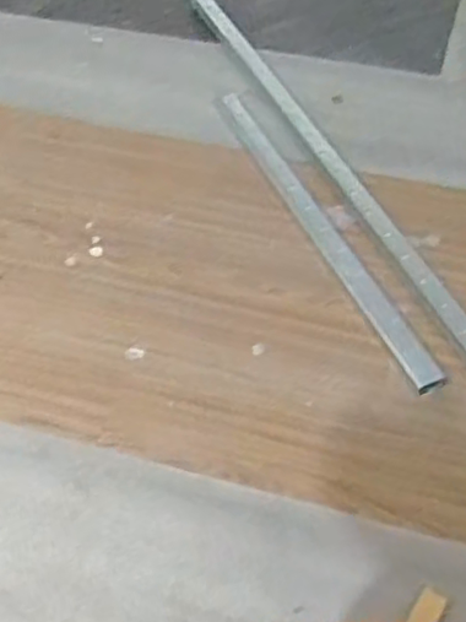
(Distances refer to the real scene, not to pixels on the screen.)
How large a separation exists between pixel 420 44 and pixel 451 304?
0.670 metres

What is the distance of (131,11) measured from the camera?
1.703 m

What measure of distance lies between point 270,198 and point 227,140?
0.576 feet

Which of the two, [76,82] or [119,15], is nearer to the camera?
[76,82]

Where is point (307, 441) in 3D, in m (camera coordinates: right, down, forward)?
(0.091, 0.159, 0.931)

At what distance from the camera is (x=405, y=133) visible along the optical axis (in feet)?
4.143

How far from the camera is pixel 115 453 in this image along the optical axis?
3.065 feet

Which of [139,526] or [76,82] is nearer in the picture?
[139,526]

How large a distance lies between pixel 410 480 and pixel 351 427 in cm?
9.5

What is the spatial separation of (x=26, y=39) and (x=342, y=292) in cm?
83.9

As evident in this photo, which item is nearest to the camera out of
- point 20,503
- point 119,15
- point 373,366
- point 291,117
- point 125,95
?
point 20,503

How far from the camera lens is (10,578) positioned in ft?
2.708

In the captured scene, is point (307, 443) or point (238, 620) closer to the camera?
point (238, 620)

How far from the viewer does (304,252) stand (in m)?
1.116

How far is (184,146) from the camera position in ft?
4.256

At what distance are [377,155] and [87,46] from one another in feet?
1.928

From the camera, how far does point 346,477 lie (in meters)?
0.896

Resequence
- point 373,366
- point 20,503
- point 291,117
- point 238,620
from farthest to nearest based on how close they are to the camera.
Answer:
point 291,117
point 373,366
point 20,503
point 238,620

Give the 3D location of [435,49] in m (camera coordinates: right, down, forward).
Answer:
(0.379, -0.485, 1.467)

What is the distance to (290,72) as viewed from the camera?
1371 millimetres

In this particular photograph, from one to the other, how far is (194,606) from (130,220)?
0.593 m

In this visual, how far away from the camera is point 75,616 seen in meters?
0.803

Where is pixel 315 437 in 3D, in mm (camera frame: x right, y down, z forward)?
(101, 155, 934)
